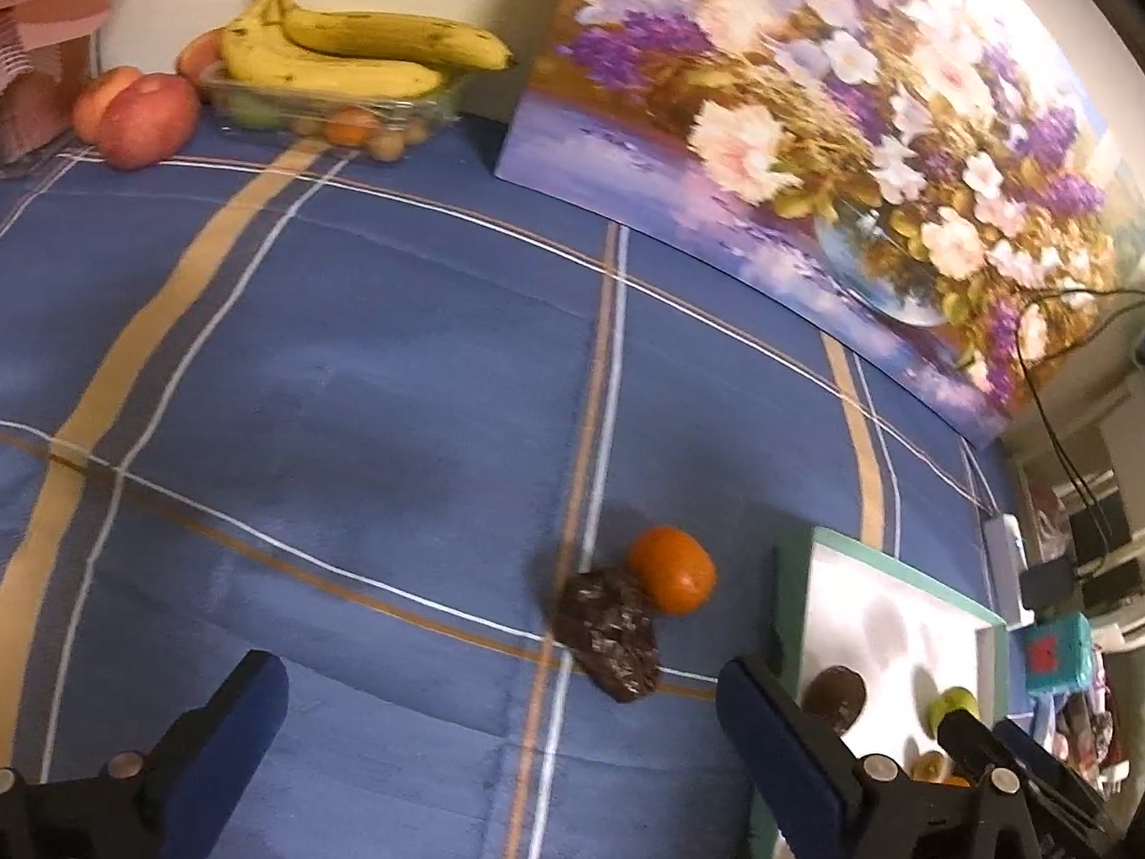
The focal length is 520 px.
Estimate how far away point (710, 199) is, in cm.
29.5
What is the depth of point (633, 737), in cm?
19.6
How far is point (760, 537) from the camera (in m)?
0.250
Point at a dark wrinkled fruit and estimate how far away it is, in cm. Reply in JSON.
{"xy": [604, 619], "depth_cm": 18.3}
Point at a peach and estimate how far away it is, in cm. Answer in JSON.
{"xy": [149, 120], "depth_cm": 21.2}
